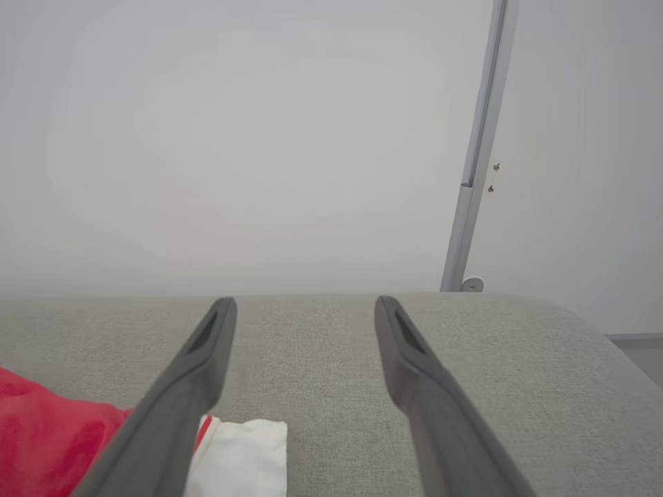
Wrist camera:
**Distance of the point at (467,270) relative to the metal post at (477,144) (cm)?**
About 25.6 centimetres

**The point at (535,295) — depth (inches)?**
About 30.1 inches

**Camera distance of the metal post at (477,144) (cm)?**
About 60.2 centimetres

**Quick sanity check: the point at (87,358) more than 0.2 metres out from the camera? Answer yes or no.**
Yes

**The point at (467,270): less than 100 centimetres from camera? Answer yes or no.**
Yes

